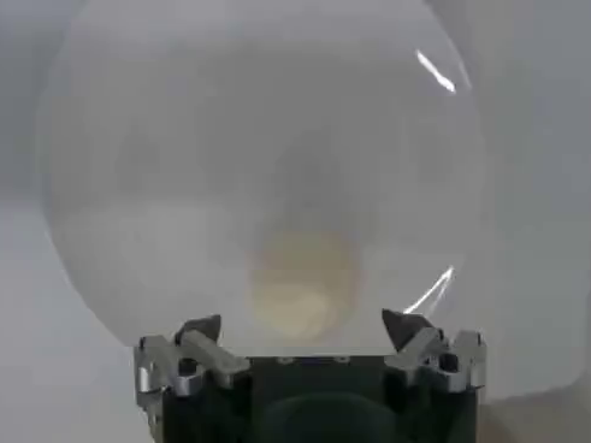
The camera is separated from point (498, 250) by 34.1 cm.
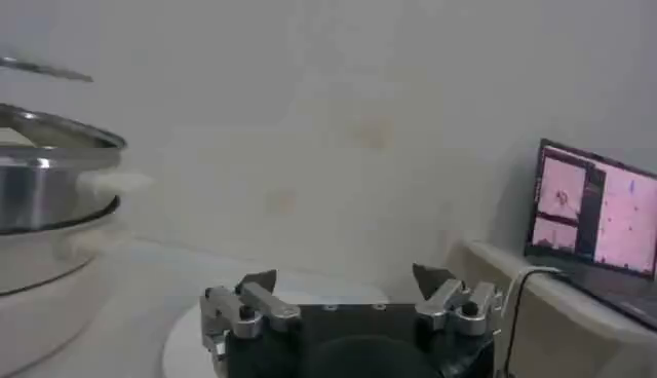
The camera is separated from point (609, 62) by 76.3 cm.
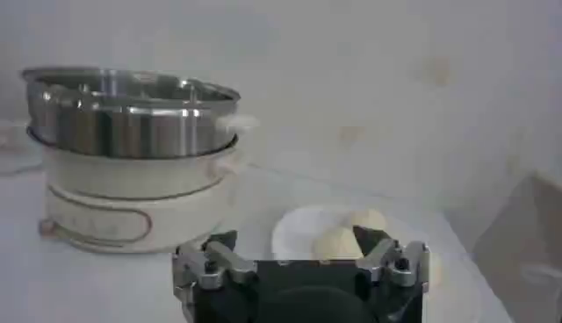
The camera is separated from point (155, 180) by 37.4 cm.
